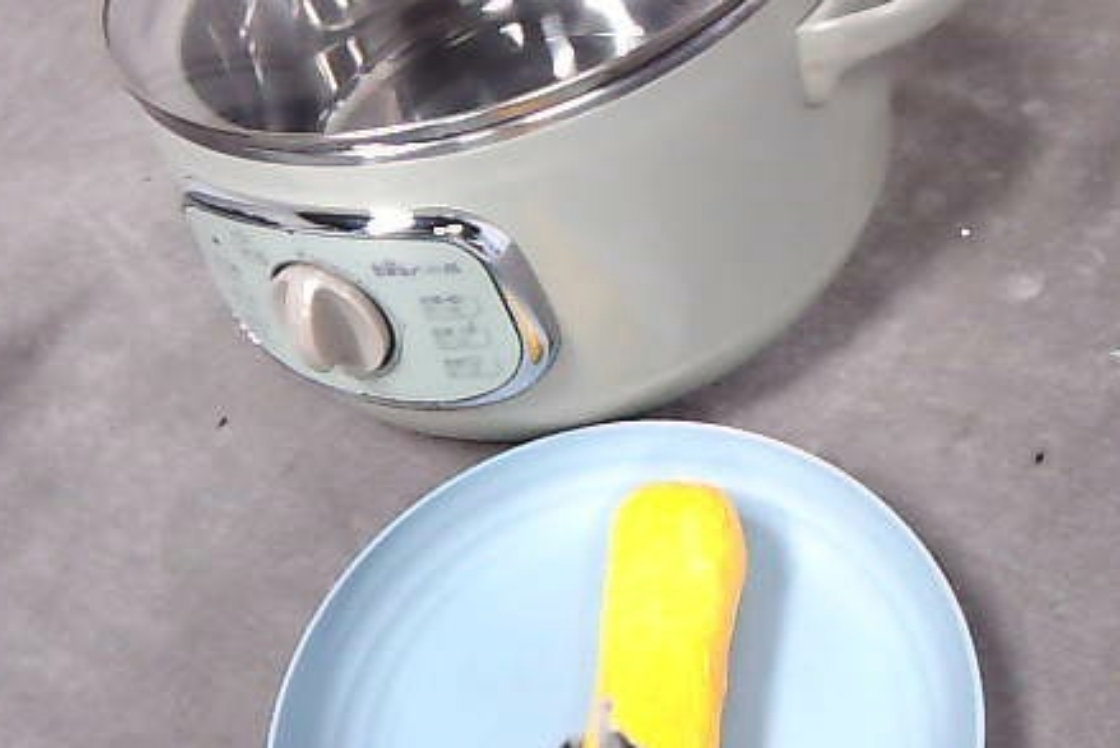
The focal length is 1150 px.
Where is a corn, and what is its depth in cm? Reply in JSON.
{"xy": [677, 631], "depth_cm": 32.2}
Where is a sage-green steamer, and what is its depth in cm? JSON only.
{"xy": [633, 220], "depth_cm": 31.9}
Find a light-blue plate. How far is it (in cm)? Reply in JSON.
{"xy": [427, 703], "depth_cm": 35.7}
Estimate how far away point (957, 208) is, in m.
0.429
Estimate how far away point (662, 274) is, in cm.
33.6
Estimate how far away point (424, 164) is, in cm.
30.0
